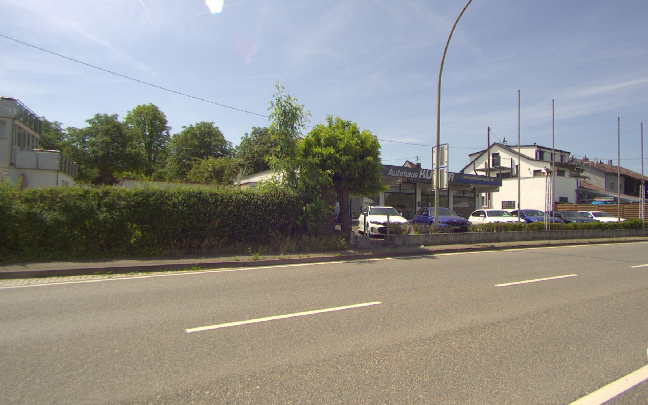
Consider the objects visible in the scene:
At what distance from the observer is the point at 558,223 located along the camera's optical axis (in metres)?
19.4

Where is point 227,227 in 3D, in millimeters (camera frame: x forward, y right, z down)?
(10277, -2795, 678)

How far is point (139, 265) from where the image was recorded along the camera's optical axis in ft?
26.2

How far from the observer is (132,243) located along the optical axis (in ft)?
30.6

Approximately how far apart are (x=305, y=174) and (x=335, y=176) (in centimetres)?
189

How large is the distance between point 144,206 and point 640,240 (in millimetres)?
22697

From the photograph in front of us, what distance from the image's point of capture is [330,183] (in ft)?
41.5

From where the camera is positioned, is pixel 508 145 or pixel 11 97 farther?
pixel 508 145

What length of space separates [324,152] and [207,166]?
18412 mm

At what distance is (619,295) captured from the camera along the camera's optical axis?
21.1 feet

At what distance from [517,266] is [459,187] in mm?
23239

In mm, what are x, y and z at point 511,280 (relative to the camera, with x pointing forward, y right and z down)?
(7435, 3862, 1545)

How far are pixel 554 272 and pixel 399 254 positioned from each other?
13.1 feet

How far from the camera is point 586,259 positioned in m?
10.9

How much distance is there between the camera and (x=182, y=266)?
8322 mm

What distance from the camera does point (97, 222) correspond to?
29.5ft

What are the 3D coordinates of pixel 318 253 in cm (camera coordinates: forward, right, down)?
(1003, -16, 137)

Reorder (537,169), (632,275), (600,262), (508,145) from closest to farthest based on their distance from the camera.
(632,275)
(600,262)
(537,169)
(508,145)

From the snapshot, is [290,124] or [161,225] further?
[290,124]

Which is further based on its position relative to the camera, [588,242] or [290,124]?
[588,242]

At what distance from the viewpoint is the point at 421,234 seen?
1397 centimetres

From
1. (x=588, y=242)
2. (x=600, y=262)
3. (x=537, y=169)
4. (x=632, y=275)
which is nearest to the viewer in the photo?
(x=632, y=275)

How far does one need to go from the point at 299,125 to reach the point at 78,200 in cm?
655
